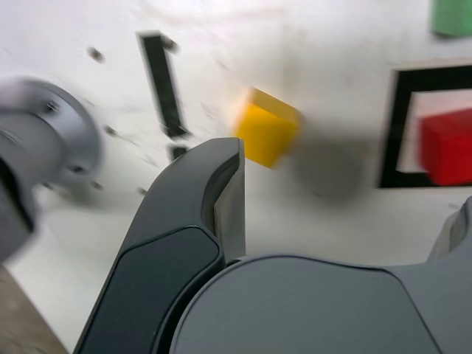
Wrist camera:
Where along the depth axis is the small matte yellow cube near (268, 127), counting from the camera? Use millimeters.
~201 millimeters
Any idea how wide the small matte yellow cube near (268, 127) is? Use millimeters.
~39 millimeters
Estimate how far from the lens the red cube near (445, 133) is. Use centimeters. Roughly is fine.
~20 centimeters
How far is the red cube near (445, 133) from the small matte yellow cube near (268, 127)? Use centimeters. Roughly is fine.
~12 centimeters
